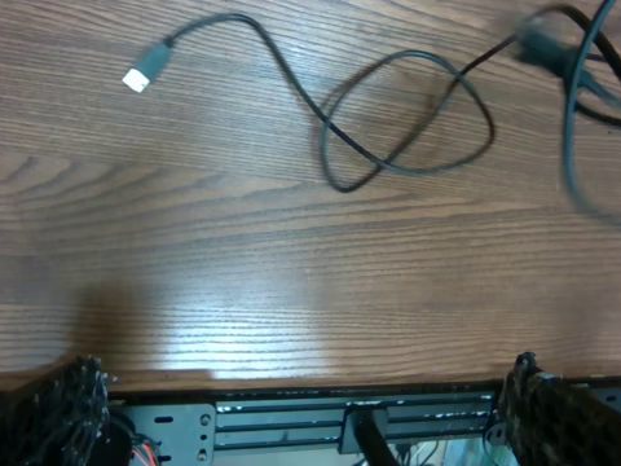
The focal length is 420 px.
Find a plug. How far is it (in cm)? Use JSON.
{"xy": [142, 75], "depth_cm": 32.2}
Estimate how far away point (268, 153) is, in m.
0.359
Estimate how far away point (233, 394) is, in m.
0.401
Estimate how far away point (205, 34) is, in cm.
32.5
